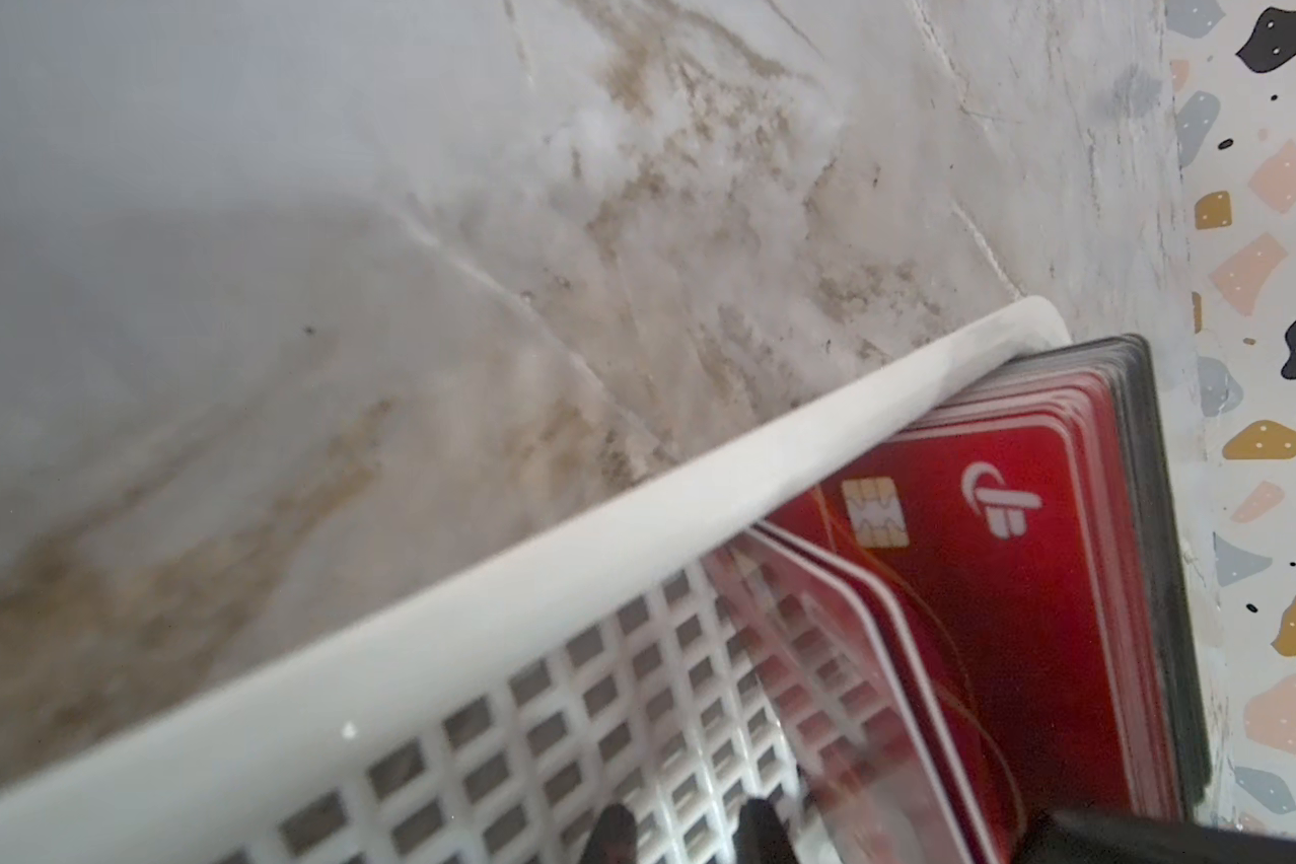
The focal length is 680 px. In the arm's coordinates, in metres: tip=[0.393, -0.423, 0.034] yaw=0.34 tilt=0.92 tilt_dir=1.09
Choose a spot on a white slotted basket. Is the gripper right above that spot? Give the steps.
White slotted basket: pixel (344, 821)
Where the gripper would land: (636, 814)
Error right in the image ≈ -0.041 m
Error up in the image ≈ 0.010 m
Image right, in the arm's axes = (cos(yaw), sin(yaw)) = (cos(0.34), sin(0.34)) = (0.943, 0.333)
Image up, in the arm's axes = (-sin(yaw), cos(yaw)) = (-0.333, 0.943)
Move = error right × image right + error up × image up = -0.041 × (0.943, 0.333) + 0.010 × (-0.333, 0.943) = (-0.042, -0.004) m
Goal = tip + move = (0.393, -0.423) + (-0.042, -0.004) = (0.351, -0.427) m
Length of the move = √((-0.042)² + (-0.004)²) = 0.042 m
Lined up (within 0.02 m)? 0.042 ≥ 0.02, so no
